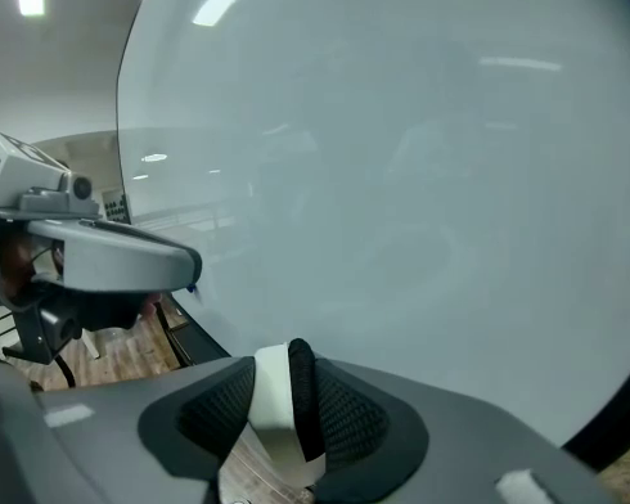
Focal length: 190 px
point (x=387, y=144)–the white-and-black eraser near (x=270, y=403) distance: 16.3cm.
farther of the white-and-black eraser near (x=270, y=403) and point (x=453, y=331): Point (x=453, y=331).
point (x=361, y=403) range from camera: 6.0cm.
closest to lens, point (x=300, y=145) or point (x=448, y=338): Point (x=448, y=338).
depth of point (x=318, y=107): 12.9cm.
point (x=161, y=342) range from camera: 128.3cm.
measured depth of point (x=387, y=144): 11.4cm.
